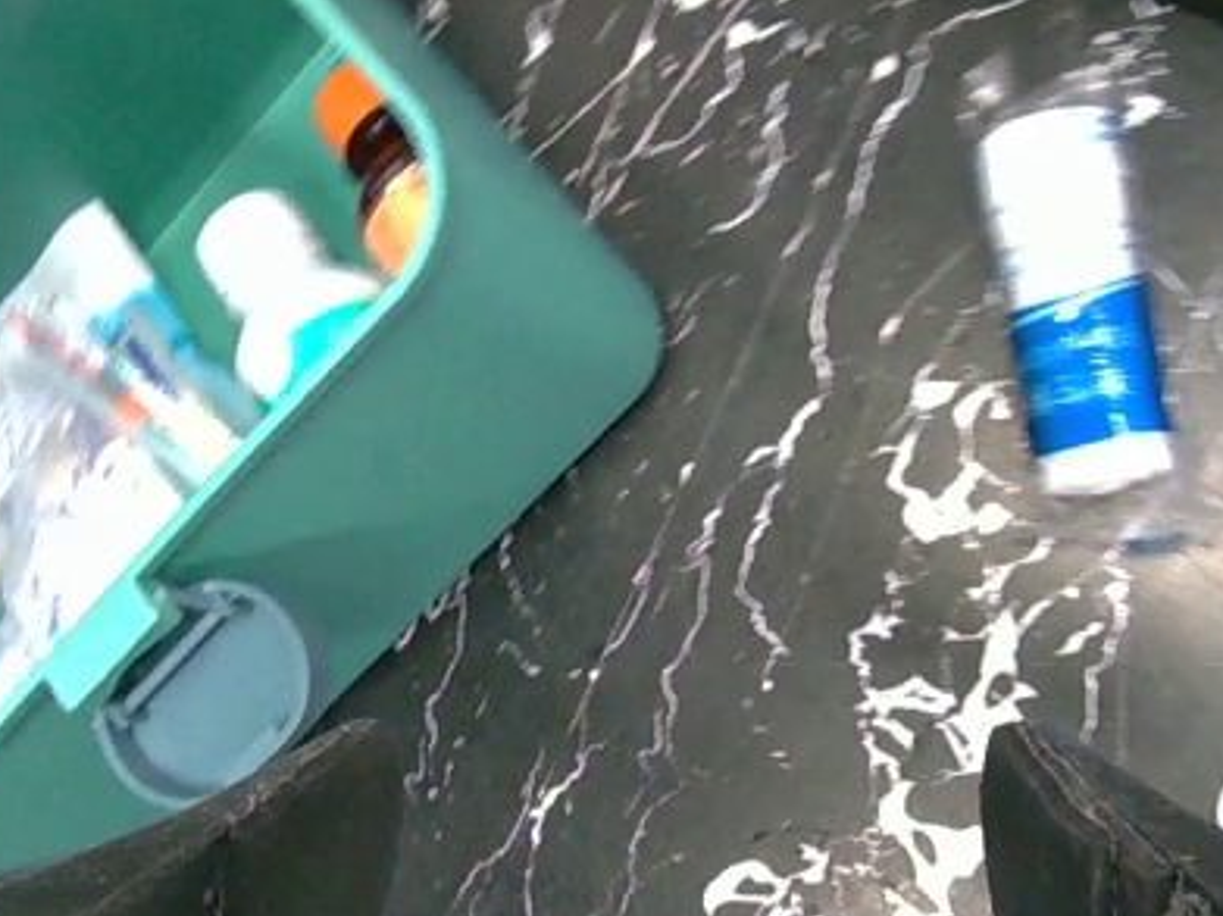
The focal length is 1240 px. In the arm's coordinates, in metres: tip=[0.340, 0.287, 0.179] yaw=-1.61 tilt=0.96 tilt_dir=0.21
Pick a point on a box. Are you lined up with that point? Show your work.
Box: at (70, 314)
Spot straight below the gripper: (919, 699)
Error right in the image ~ -0.221 m
Error up in the image ~ 0.102 m
Image right, in the arm's axes = (cos(yaw), sin(yaw)) = (cos(-1.61), sin(-1.61)) = (-0.039, -0.999)
Image up, in the arm's axes = (-sin(yaw), cos(yaw)) = (0.999, -0.039)
Move = error right * image right + error up * image up = -0.221 * (-0.039, -0.999) + 0.102 * (0.999, -0.039) = (0.111, 0.217) m
Goal = tip + move = (0.340, 0.287) + (0.111, 0.217) = (0.451, 0.504) m
Length of the move = sqrt(0.111**2 + 0.217**2) = 0.244 m
Lined up (within 0.02 m)? 0.244 >= 0.02, so no
